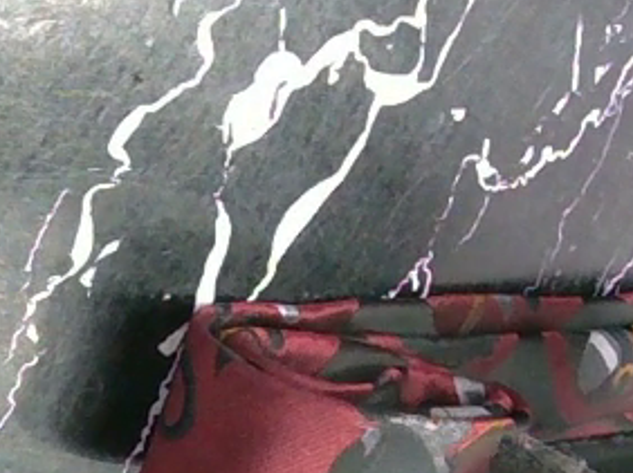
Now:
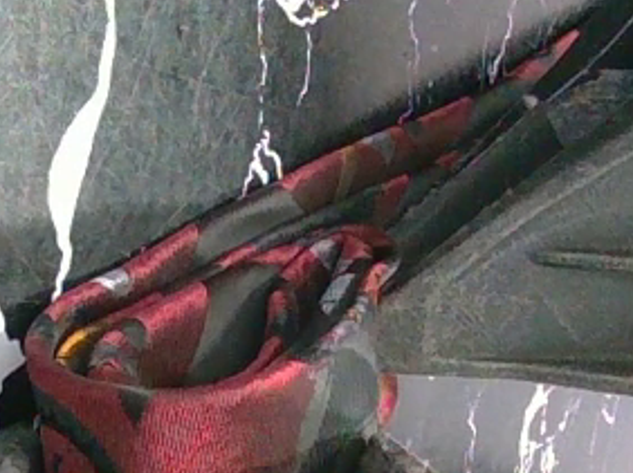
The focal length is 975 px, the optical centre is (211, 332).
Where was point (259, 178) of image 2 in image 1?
[411, 284]
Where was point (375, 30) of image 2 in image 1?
[535, 216]
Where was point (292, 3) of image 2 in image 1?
[486, 171]
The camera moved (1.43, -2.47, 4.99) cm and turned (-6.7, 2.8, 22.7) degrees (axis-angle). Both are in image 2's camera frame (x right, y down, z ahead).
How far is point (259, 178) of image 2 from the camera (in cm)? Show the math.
Match in image 1: (411, 284)
Lens distortion: small
With the camera's turn undone = (411, 284) rotated by (6.7, -2.8, -22.7) degrees = (309, 107)
Parallax in y = 107 - 178 = -71 px
Pixels from centre = 107 - 332 = -225 px
Depth = (focal length * move down - pixels from centre * move ahead) / parallax = (975 * (-2.47) - (-225) * 4.99) / (-71) = (-2408.25 - (-1122.75)) / (-71) = -1285.5 / (-71) = 18.1 cm
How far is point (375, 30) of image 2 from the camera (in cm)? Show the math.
Match in image 1: (535, 216)
Lens distortion: small
With the camera's turn undone = (535, 216) rotated by (6.7, -2.8, -22.7) degrees = (399, -6)
Parallax in y = -6 - 30 = -36 px
Pixels from centre = -6 - 332 = -338 px
Depth = (focal length * move down - pixels from centre * move ahead) / parallax = (975 * (-2.47) - (-338) * 4.99) / (-36) = (-2408.25 - (-1686.62)) / (-36) = -721.63 / (-36) = 20.0 cm
